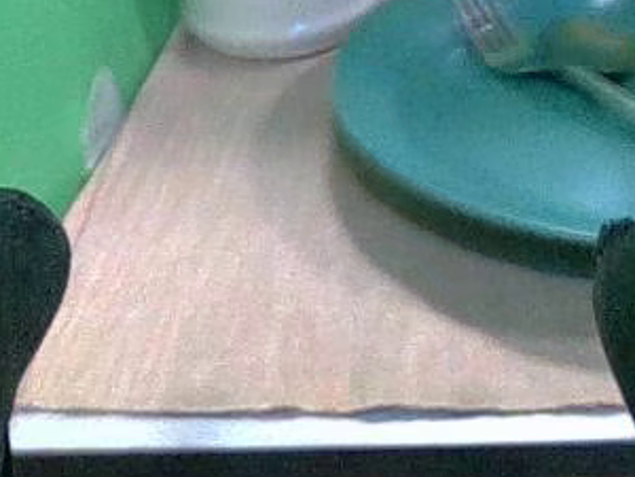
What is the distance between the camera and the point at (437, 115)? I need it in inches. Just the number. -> 14.4
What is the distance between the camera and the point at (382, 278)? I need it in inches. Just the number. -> 12.1
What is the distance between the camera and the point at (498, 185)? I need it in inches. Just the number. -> 13.2
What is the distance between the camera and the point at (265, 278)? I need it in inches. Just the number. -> 12.3
